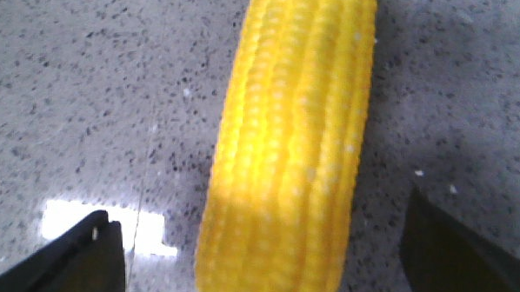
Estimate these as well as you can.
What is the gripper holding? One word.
Nothing
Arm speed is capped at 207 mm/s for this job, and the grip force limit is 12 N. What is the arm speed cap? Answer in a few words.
207 mm/s
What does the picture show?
A bumpy yellow object that looks like an ear of corn lies on a dark speckled surface, with blurry dark gripper fingers at the lower edges.
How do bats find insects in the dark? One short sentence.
Many bats use echolocation, listening for echoes of their calls.
